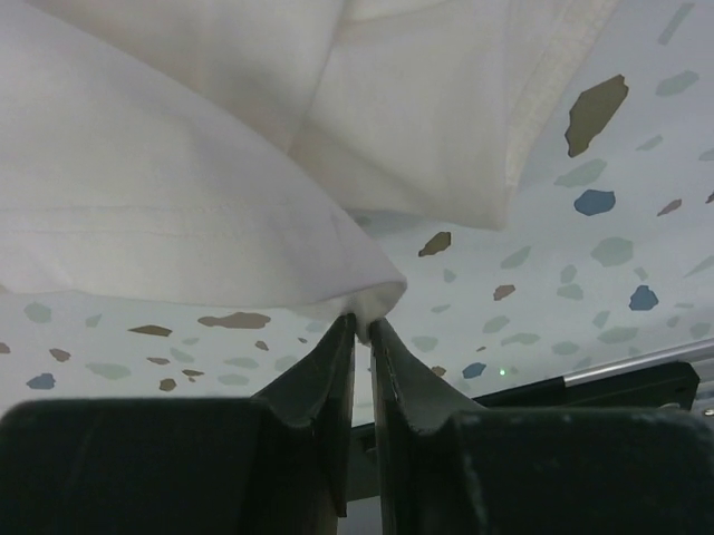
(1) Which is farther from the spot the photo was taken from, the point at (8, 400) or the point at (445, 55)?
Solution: The point at (8, 400) is deeper.
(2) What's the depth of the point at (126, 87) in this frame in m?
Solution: Roughly 0.100 m from the viewpoint.
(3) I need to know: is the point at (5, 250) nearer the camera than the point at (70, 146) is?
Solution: No.
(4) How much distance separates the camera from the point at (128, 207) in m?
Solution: Around 0.118 m.
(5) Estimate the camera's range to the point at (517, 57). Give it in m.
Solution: Roughly 0.121 m from the viewpoint.
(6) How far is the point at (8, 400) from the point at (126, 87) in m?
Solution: About 0.219 m apart.
